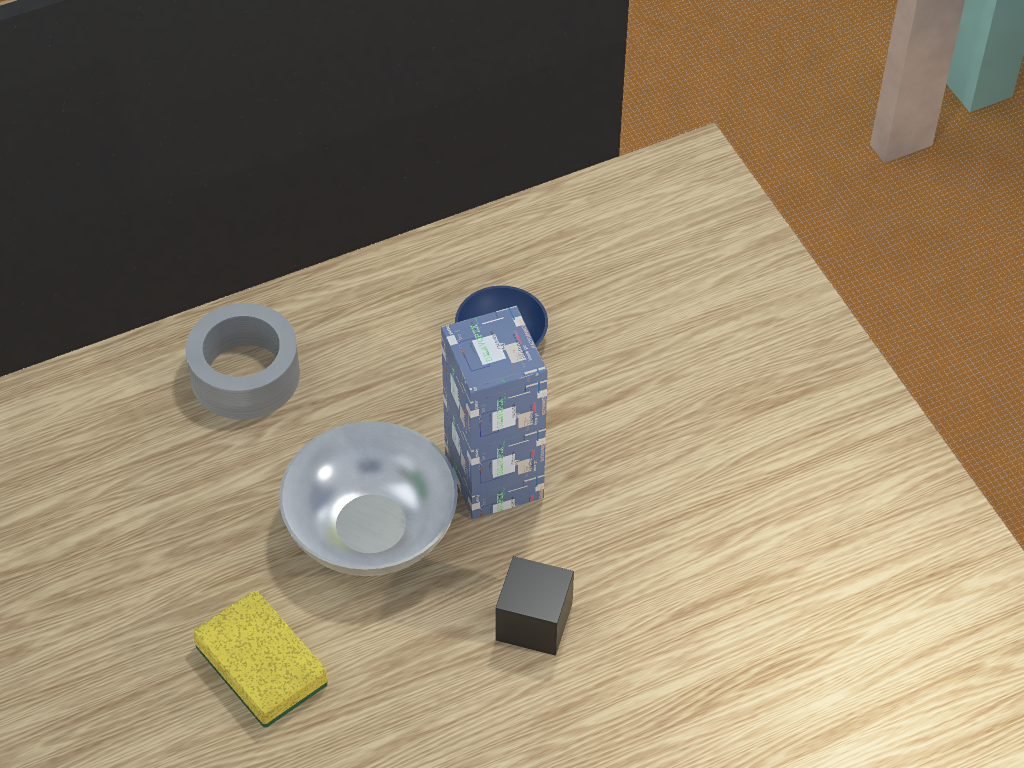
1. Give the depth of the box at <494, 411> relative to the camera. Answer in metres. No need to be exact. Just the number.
2.0
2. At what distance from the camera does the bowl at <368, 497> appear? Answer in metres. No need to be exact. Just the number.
2.2
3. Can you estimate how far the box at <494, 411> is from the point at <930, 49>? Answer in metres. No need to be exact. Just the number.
1.7
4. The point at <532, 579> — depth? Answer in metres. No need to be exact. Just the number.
2.1
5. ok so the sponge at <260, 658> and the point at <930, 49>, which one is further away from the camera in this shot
point at <930, 49>
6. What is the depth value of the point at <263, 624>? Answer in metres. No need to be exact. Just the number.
2.1
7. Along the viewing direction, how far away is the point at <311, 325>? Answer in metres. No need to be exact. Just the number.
2.3
